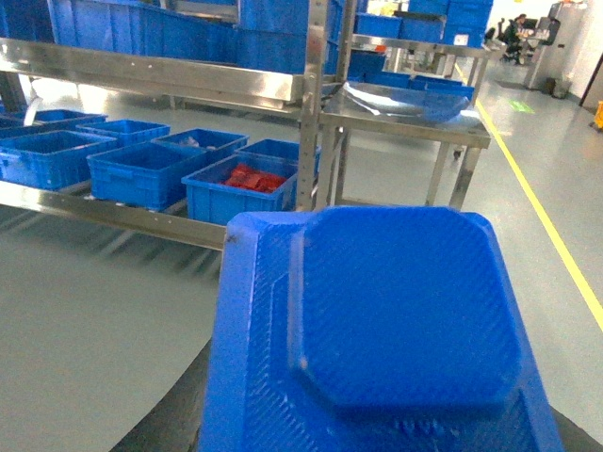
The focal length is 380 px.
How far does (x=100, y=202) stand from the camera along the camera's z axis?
145.9 centimetres

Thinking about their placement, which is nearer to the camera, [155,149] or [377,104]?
[377,104]

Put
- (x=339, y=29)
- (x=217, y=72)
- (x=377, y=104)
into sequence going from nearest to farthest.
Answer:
(x=217, y=72) < (x=377, y=104) < (x=339, y=29)

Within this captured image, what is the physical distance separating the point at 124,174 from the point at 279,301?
1.553 metres

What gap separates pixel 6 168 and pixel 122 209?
0.522m

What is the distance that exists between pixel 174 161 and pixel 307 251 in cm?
191.6

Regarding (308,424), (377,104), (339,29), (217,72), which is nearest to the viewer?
(308,424)

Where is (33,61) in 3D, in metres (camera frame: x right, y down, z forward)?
(-0.894, -0.563, 1.221)

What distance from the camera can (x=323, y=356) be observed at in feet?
0.204

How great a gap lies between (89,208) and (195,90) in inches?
27.94

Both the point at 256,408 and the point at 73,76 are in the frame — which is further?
the point at 73,76

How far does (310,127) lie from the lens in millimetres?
1239

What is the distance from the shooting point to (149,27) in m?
1.191

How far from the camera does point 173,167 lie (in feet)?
4.941

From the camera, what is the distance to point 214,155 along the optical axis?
71.73 inches

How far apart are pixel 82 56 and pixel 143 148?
640 mm

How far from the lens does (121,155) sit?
1640 mm

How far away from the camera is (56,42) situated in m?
1.239

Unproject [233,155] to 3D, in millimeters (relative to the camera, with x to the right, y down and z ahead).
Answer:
(-353, -363, 1729)

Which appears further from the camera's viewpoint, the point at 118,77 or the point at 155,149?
the point at 155,149

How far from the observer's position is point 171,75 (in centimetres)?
112.4

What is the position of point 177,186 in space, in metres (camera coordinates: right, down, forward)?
(-0.548, -0.201, 1.565)

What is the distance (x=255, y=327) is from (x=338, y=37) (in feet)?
6.169
